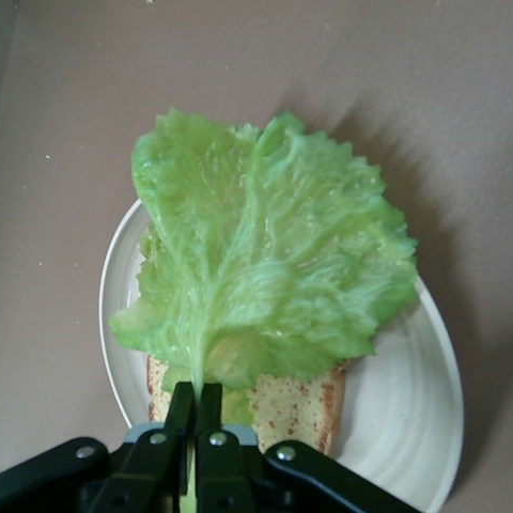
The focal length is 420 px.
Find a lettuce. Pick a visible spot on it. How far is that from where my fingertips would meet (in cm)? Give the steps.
Where the fingertips would meet: pixel (200, 408), depth: about 16.4 cm
Lettuce: pixel (276, 248), depth: about 14.4 cm
Ahead = object depth - fingertip depth = 14.4 - 16.4 = -2.0 cm
Right of the fingertips: about 2.7 cm
Down from the fingertips: about -6.3 cm
Straight-line distance = sqrt(ahead^2 + right^2 + down^2) = sqrt((-2.0)^2 + 2.7^2 + (-6.3)^2) = 7.1 cm
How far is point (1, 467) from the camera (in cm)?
46.4
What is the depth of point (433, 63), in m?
0.15
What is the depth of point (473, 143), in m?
0.15
